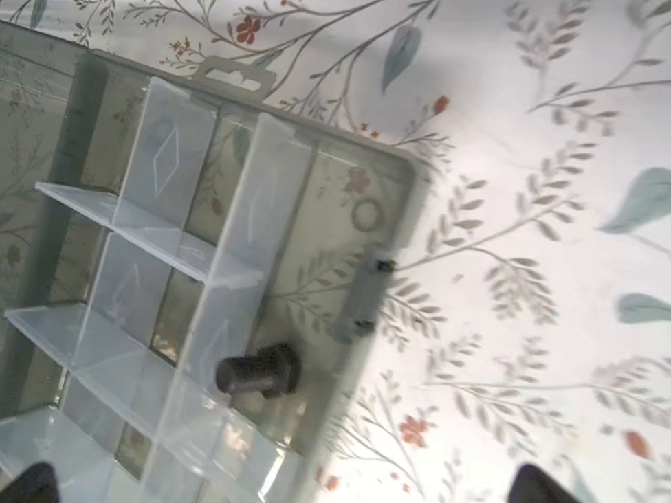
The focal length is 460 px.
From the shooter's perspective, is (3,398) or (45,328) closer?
(45,328)

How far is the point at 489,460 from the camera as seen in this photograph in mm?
215

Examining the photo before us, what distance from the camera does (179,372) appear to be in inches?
7.93

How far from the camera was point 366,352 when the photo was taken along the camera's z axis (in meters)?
0.233

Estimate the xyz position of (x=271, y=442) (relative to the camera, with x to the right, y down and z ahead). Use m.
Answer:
(-0.035, 0.092, 0.243)

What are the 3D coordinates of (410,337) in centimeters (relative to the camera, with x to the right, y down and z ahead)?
(3.3, 3.8, 22.6)

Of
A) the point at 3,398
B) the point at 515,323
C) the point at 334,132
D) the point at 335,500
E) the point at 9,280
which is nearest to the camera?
the point at 334,132

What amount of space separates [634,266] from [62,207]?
0.954ft

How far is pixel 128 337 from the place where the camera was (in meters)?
0.259

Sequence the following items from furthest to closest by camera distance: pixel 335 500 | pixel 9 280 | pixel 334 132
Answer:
pixel 9 280
pixel 335 500
pixel 334 132

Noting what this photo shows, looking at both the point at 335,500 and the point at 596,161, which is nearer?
the point at 596,161

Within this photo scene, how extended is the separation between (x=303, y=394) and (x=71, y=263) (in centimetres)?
17.0

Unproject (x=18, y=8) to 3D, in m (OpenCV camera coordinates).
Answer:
(-0.248, -0.178, 0.327)

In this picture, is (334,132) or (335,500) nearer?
(334,132)

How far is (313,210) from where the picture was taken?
0.791 feet

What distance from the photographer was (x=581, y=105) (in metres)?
0.200

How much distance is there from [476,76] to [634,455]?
15.7cm

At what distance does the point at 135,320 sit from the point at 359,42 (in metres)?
0.189

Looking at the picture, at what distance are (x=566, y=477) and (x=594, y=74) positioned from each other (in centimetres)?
15.5

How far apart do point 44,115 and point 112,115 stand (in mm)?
95

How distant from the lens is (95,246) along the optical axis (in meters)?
0.295

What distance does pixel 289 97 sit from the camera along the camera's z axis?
0.247 m

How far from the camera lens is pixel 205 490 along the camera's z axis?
0.875ft
